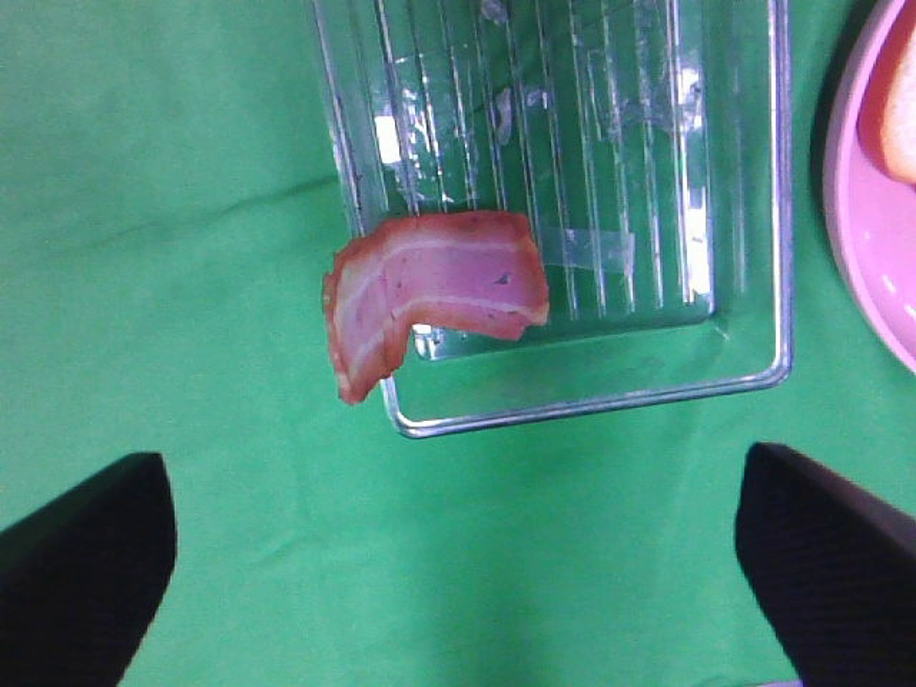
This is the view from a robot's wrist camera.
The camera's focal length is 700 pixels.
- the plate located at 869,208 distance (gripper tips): 20.9 cm
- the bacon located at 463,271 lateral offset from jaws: Right by 0.5 cm
